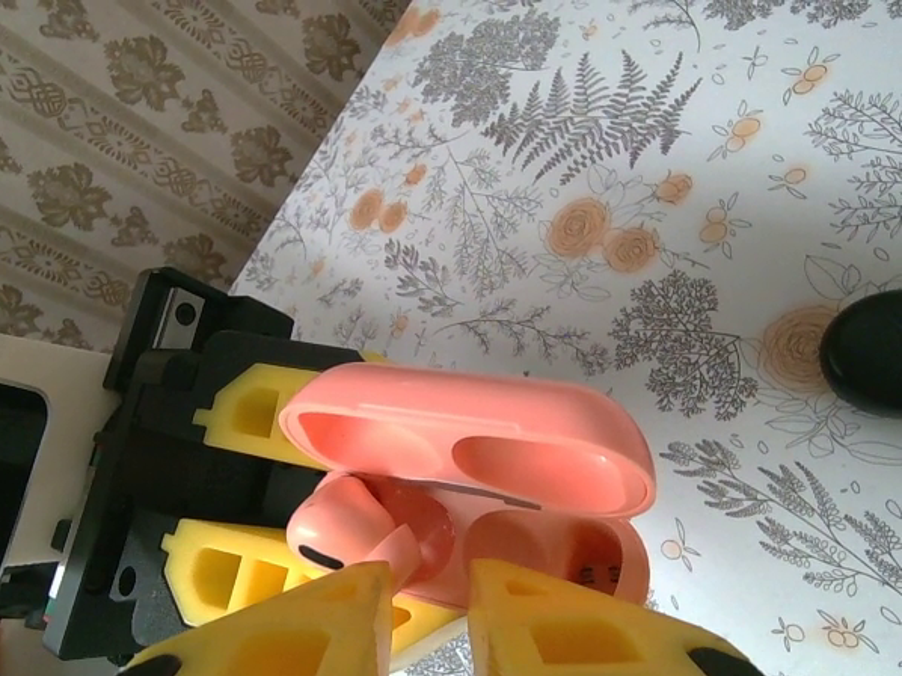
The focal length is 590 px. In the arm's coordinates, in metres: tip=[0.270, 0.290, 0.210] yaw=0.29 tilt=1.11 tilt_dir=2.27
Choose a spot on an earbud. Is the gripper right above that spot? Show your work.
Earbud: pixel (353, 528)
Going straight down, the gripper lands at: (748, 647)
Gap right in the picture ≈ -0.009 m
Gap up in the picture ≈ 0.009 m
Picture right, in the arm's axes = (cos(yaw), sin(yaw)) = (cos(0.29), sin(0.29)) = (0.958, 0.286)
Picture up, in the arm's axes = (-sin(yaw), cos(yaw)) = (-0.286, 0.958)
Move = gap right * picture right + gap up * picture up = -0.009 * (0.958, 0.286) + 0.009 * (-0.286, 0.958) = (-0.011, 0.006) m
Goal = tip + move = (0.270, 0.290) + (-0.011, 0.006) = (0.259, 0.296) m
Length of the move = sqrt((-0.011)^2 + 0.006^2) = 0.013 m
Lined up (within 0.02 m)? 0.013 < 0.02, so yes
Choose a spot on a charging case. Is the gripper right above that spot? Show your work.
Charging case: pixel (495, 460)
Going straight down, the gripper lands at: (748, 647)
Gap right in the picture ≈ 0.015 m, ignoring height (the point only appears left of the landing spot because of the viewpoint)
Gap up in the picture ≈ 0.018 m
Picture right, in the arm's axes = (cos(yaw), sin(yaw)) = (cos(0.29), sin(0.29)) = (0.958, 0.286)
Picture up, in the arm's axes = (-sin(yaw), cos(yaw)) = (-0.286, 0.958)
Move = gap right * picture right + gap up * picture up = 0.015 * (0.958, 0.286) + 0.018 * (-0.286, 0.958) = (0.009, 0.022) m
Goal = tip + move = (0.270, 0.290) + (0.009, 0.022) = (0.279, 0.312) m
Length of the move = sqrt(0.009^2 + 0.022^2) = 0.024 m
Lined up (within 0.02 m)? 0.024 >= 0.02, so no
